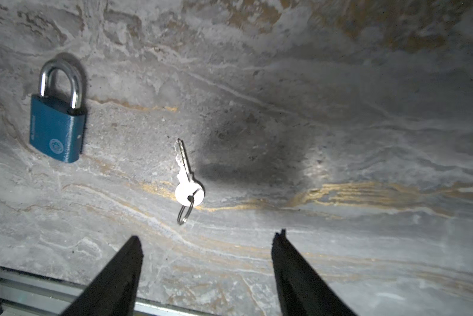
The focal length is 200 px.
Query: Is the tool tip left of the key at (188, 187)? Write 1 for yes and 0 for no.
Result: 0
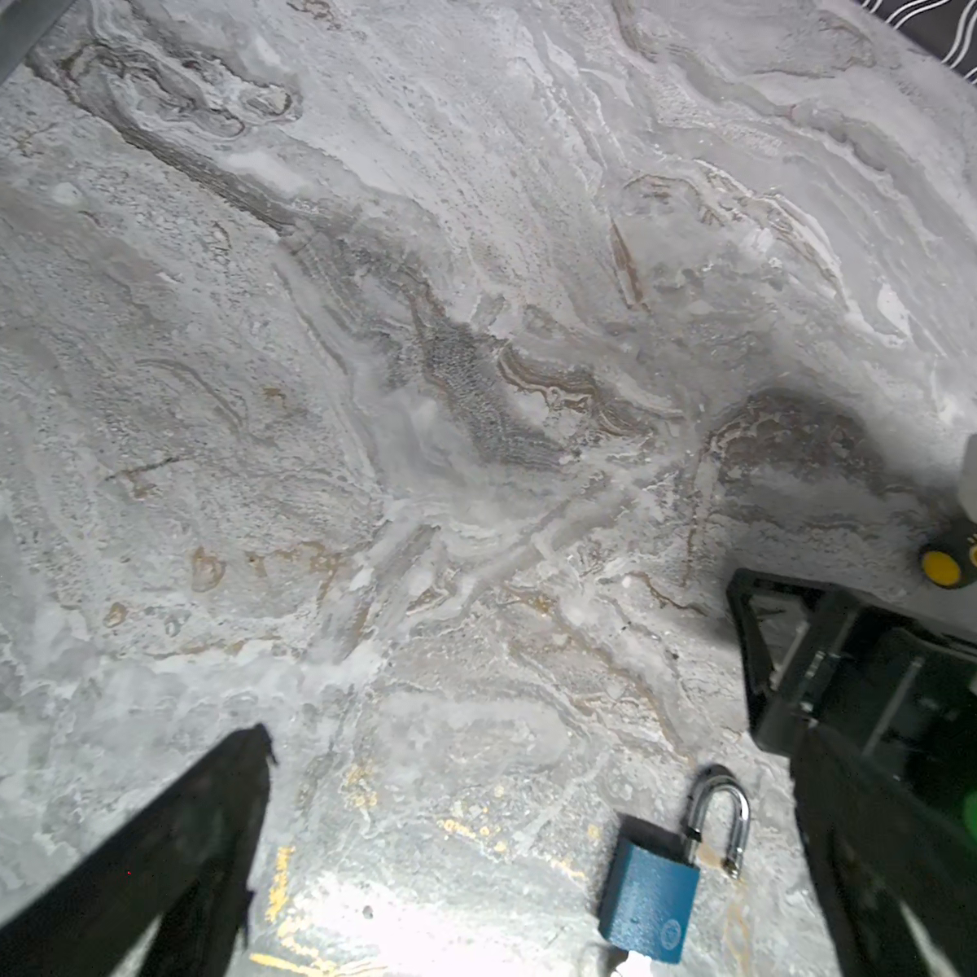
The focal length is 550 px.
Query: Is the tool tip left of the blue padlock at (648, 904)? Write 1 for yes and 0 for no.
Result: 1
